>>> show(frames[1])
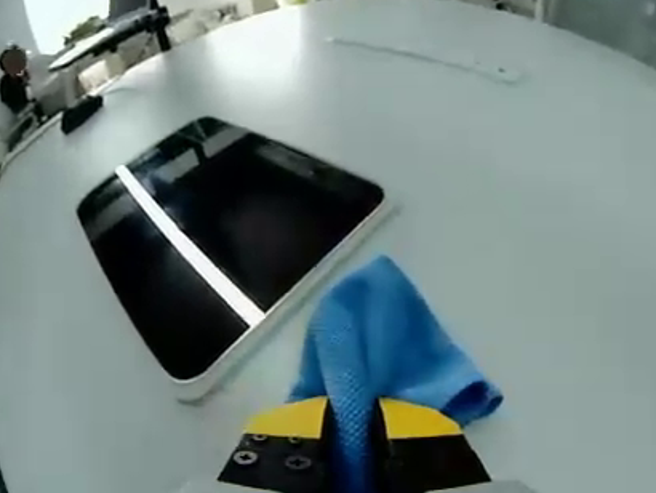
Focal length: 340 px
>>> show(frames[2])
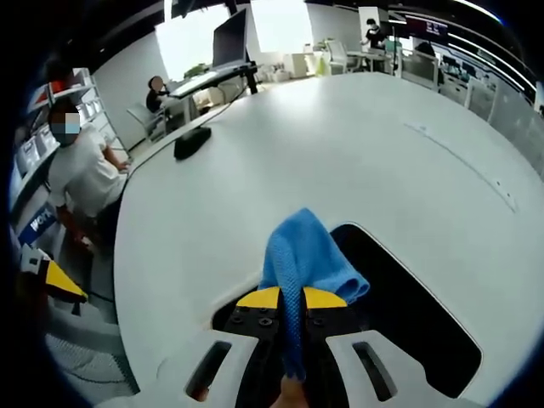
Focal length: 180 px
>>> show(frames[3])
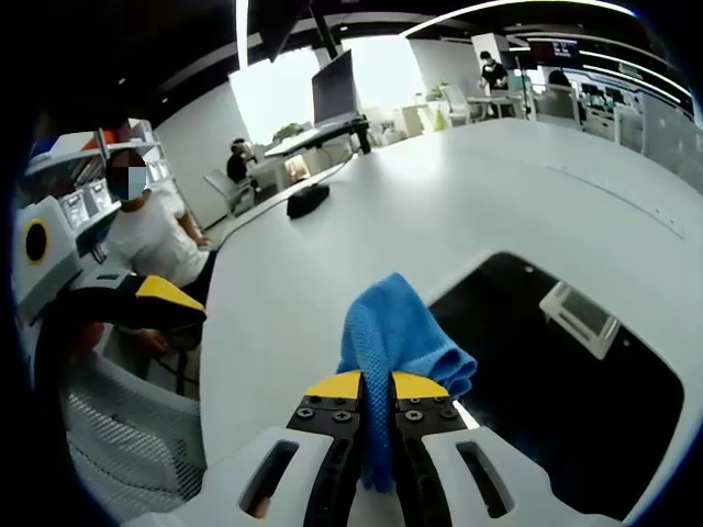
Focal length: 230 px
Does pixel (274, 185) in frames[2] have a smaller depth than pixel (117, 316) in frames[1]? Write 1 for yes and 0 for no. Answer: 0
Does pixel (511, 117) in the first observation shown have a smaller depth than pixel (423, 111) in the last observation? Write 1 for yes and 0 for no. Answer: 1
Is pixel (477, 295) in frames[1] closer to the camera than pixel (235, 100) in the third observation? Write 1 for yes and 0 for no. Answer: 1
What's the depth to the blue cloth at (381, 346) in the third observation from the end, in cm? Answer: 12.1 centimetres
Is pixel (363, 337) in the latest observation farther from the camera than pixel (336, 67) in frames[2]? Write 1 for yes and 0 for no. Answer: 0
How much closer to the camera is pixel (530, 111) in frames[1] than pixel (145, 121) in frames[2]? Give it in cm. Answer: 125.2 centimetres
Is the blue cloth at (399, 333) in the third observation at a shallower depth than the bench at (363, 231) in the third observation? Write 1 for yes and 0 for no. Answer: 1
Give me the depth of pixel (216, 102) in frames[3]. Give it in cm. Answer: 276.0 centimetres
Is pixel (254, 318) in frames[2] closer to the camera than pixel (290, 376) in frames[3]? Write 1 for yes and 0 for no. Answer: 1
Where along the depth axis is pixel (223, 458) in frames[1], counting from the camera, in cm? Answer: 11.4 centimetres
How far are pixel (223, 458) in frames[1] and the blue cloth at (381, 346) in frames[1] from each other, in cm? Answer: 8.0 centimetres
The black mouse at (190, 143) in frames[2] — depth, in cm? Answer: 30.2 centimetres
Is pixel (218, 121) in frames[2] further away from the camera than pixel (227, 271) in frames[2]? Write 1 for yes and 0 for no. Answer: 1
